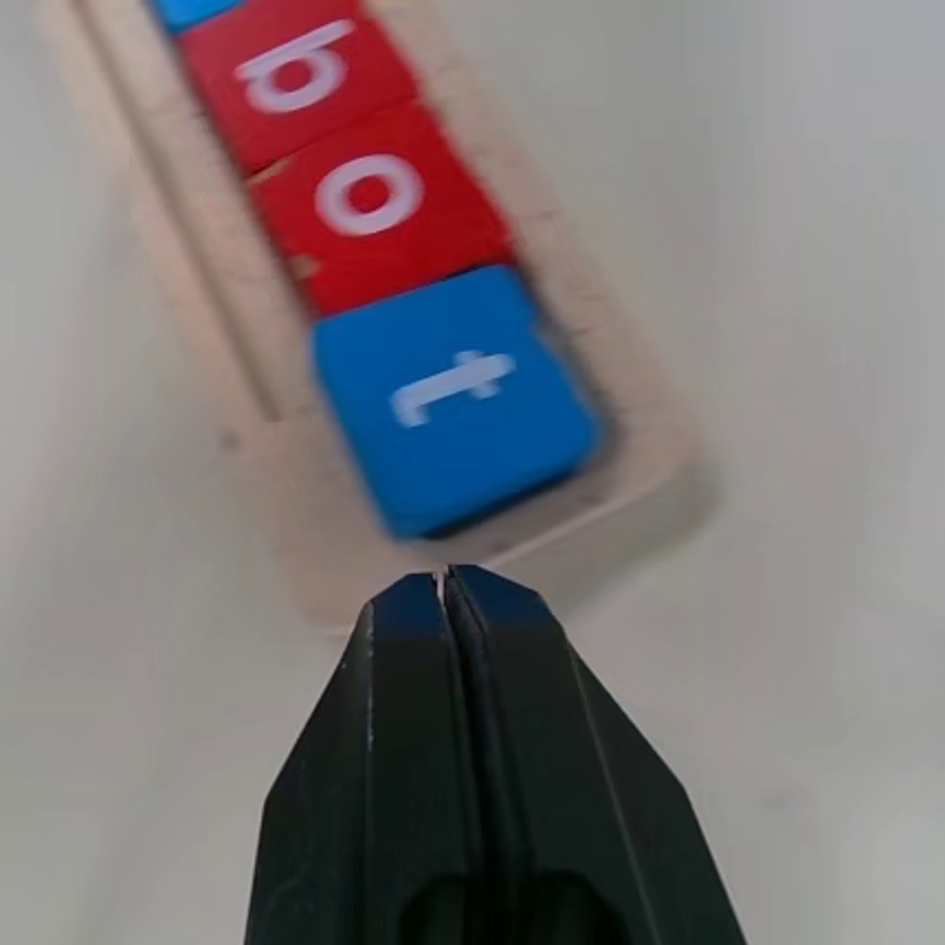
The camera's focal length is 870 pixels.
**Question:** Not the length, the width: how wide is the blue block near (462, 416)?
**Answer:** 3.1 cm

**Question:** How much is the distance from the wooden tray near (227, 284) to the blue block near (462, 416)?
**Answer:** 4.6 cm

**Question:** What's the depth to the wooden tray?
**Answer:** 13.7 cm

